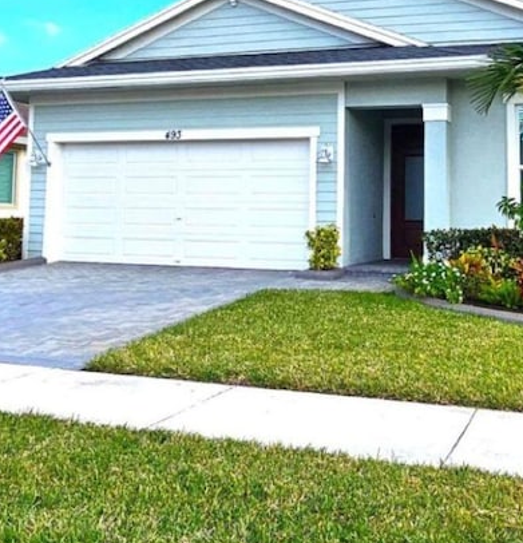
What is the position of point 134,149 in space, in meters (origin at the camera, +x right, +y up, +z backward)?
(-2.49, 2.43, -13.42)

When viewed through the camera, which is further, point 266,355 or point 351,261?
point 351,261

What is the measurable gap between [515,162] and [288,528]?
381 inches

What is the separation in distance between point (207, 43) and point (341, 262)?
608cm

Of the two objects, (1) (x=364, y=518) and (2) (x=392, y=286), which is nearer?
(1) (x=364, y=518)

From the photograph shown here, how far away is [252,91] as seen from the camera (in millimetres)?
12264

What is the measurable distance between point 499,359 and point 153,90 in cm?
919

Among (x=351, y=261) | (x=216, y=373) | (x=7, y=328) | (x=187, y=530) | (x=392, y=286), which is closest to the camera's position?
(x=187, y=530)

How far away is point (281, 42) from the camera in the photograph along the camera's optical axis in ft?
45.6

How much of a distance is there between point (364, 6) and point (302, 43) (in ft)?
6.49

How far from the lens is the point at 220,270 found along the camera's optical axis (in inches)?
493

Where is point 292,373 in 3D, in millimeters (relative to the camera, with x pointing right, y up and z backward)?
(262, -844, -5632)

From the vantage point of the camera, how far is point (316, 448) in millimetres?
4025

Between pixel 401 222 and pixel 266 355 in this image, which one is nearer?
pixel 266 355

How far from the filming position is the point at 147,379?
19.0 feet

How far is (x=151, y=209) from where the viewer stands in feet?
43.8

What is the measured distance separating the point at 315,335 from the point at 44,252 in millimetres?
8485

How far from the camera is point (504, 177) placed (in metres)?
11.2

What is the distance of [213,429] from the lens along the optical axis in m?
4.45

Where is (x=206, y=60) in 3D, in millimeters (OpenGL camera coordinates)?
(-1113, 4312, -13674)

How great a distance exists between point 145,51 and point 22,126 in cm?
360

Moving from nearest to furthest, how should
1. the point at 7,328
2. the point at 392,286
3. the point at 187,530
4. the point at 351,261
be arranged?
the point at 187,530 → the point at 7,328 → the point at 392,286 → the point at 351,261

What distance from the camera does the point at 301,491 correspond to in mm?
3368
